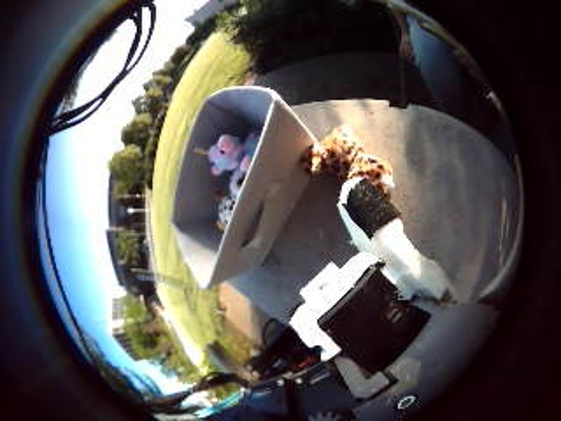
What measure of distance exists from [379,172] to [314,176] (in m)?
0.131

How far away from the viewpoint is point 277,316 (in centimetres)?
33.5

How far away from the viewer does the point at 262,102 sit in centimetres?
16.0

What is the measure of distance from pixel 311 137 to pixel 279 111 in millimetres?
85

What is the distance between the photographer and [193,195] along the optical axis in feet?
1.077

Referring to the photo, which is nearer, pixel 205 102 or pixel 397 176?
pixel 397 176

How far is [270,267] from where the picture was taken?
12.99 inches

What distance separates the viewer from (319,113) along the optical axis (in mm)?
249

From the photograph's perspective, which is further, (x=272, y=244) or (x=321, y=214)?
(x=272, y=244)

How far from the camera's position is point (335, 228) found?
0.780ft

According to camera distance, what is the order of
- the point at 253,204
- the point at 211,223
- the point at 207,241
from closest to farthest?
the point at 253,204 < the point at 207,241 < the point at 211,223

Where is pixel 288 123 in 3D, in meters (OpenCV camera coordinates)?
(0.010, -0.096, 0.138)

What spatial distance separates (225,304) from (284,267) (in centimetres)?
194.0

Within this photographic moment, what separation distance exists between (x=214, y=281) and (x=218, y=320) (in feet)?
8.495

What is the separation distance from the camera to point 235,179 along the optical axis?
10.56 inches

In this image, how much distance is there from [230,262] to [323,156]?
229mm

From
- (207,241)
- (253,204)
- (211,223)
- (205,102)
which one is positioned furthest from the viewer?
(211,223)

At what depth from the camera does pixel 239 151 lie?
0.829 ft

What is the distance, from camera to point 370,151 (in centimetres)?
19.9

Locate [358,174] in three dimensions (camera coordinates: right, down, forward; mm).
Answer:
(105, -44, 160)

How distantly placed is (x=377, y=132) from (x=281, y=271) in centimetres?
36.4

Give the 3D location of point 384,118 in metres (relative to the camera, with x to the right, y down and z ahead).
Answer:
(0.196, -0.167, 0.176)

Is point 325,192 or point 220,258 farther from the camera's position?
point 325,192
